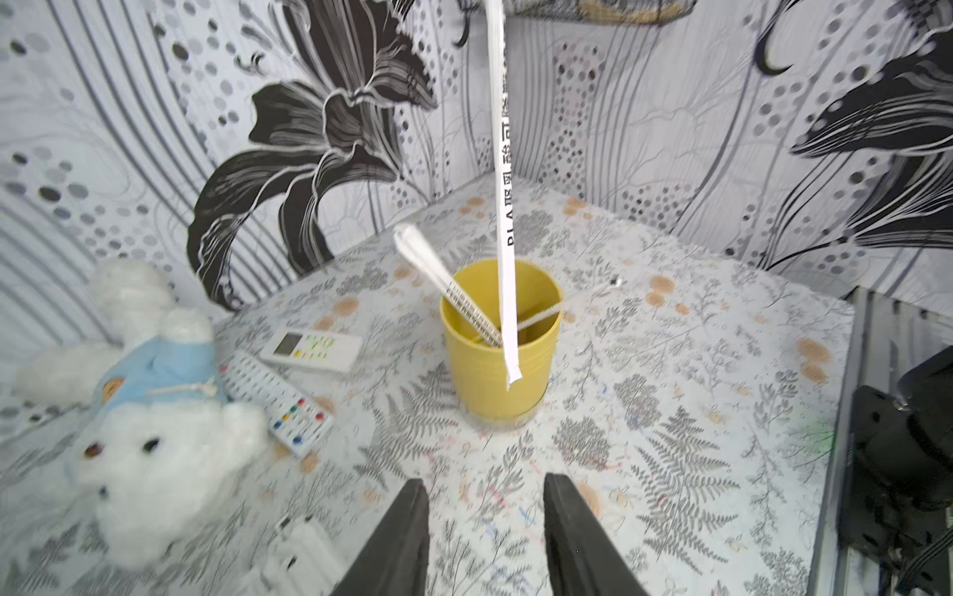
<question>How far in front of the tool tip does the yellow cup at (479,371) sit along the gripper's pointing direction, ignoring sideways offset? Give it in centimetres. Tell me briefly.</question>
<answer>Still 17.7cm.</answer>
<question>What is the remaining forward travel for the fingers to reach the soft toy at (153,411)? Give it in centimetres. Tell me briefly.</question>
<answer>16.8cm more.</answer>
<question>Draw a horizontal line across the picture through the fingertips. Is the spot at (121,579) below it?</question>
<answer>Yes.</answer>
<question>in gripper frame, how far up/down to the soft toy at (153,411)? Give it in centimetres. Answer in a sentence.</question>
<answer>Shift 13.5cm down.</answer>
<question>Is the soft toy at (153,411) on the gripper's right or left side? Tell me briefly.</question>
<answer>Left.</answer>
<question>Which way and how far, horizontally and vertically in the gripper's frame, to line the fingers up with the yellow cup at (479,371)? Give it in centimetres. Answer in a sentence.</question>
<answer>Move 0.3cm to the left and 10.0cm down.</answer>
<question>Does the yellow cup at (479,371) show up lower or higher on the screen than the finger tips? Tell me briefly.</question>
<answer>The yellow cup at (479,371) is higher in the image.</answer>
